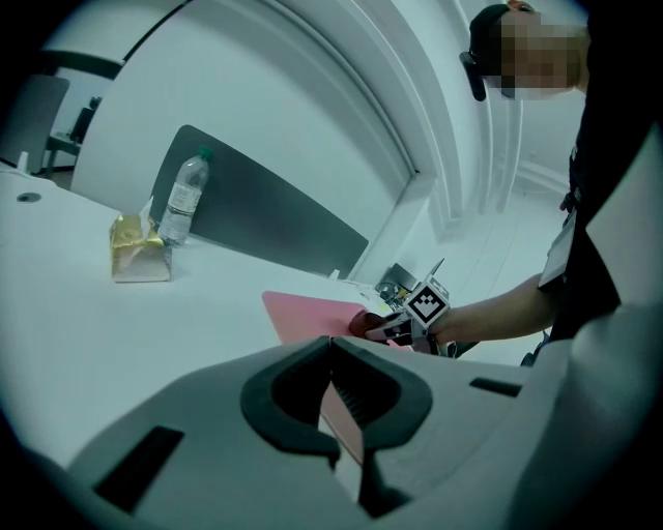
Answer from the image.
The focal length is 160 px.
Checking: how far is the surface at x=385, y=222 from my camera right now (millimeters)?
1241 millimetres

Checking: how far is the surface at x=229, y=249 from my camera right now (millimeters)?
407 millimetres

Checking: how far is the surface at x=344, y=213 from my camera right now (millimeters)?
944 millimetres

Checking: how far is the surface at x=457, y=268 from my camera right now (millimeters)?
1658 millimetres

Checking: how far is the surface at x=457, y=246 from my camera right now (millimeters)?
1700 millimetres

